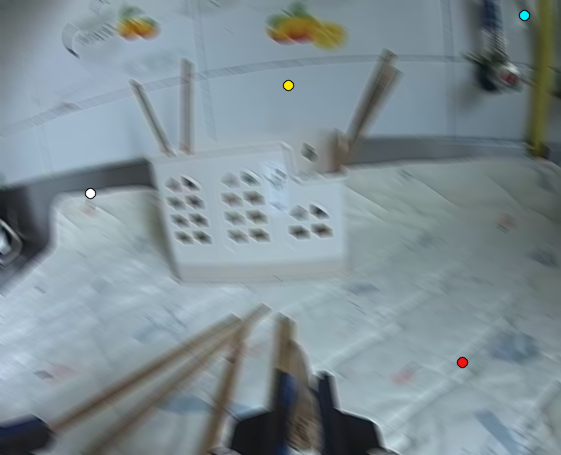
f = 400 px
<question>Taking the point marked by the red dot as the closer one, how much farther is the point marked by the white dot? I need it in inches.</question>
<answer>About 13.4 inches.</answer>
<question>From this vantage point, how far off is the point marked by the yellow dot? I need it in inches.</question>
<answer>About 20.5 inches.</answer>
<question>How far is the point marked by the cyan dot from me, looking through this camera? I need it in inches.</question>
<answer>About 16.1 inches.</answer>
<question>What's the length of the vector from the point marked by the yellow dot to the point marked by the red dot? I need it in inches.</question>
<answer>About 16.0 inches.</answer>
